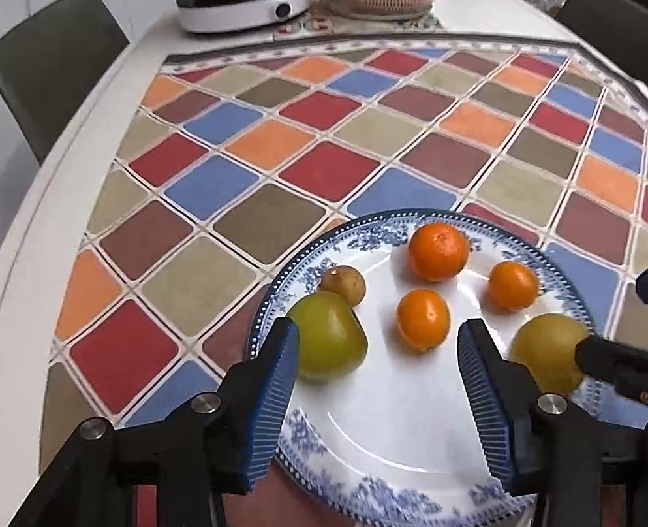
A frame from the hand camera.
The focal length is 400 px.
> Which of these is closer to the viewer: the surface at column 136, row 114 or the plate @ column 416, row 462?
the plate @ column 416, row 462
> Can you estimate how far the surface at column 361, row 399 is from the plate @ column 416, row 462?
48 millimetres
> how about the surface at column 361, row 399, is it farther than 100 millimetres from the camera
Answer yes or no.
yes
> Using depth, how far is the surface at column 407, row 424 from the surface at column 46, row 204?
398 millimetres
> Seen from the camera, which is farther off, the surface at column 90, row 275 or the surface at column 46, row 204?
the surface at column 46, row 204
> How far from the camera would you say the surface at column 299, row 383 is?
222 millimetres
